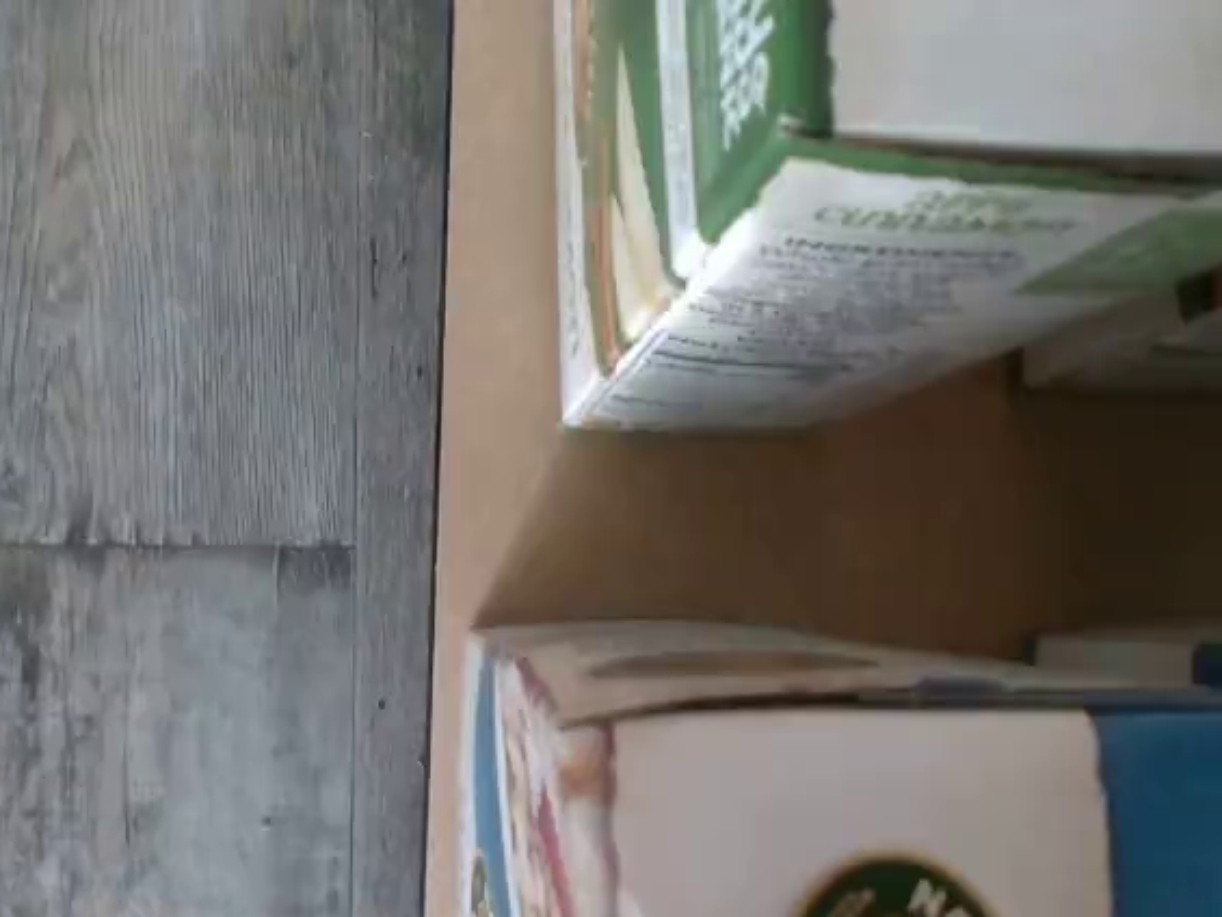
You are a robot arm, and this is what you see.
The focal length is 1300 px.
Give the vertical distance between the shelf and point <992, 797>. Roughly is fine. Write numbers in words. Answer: twenty centimetres
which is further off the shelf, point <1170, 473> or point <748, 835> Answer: point <748, 835>
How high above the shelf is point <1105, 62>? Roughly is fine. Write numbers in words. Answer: twenty centimetres
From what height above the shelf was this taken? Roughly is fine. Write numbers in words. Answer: thirty-one centimetres
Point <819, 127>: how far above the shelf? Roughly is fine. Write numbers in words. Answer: twenty centimetres
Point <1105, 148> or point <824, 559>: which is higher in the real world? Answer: point <1105, 148>
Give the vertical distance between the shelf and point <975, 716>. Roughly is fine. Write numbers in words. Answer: twenty centimetres
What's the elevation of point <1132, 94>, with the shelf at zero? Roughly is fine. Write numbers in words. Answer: twenty centimetres
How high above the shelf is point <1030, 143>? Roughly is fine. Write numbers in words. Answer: twenty centimetres
